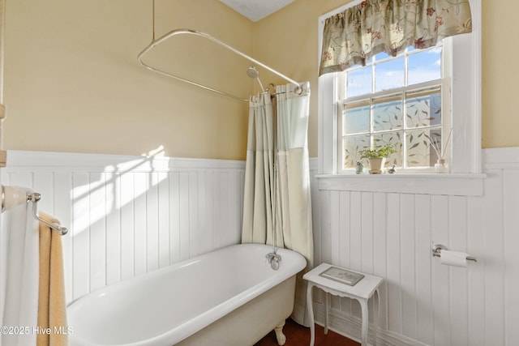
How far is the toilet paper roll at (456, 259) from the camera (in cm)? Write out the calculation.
Edge pixels: (440, 256), (467, 260)
Real size ≈ 14.8 cm
Size in the image = sqrt((467 - 440)^2 + (260 - 256)^2) = 27 px
Focal length ≈ 250 px
Depth = focal length * real size / size in the image = 250 * 14.8 / 27 = 137.0 cm
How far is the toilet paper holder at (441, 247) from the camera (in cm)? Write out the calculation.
Edge pixels: (432, 254), (476, 260)
Real size ≈ 26.4 cm
Size in the image = sqrt((476 - 432)^2 + (260 - 254)^2) = 44 px
Depth = focal length * real size / size in the image = 250 * 26.4 / 44 = 150.0 cm
